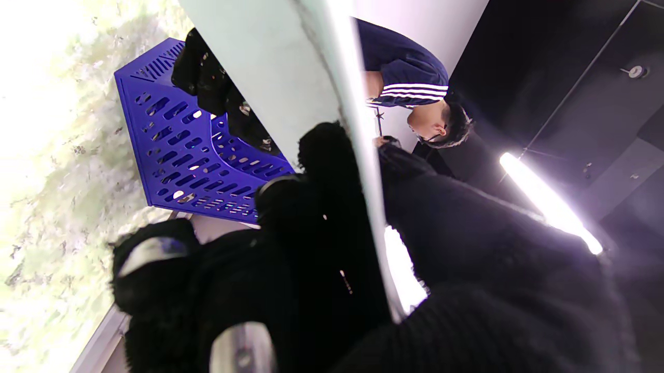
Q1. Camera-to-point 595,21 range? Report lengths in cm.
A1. 247 centimetres

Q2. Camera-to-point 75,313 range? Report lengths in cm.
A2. 39 centimetres

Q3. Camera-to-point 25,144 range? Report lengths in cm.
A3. 26 centimetres

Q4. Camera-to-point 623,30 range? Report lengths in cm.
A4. 229 centimetres

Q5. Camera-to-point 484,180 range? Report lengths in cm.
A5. 367 centimetres

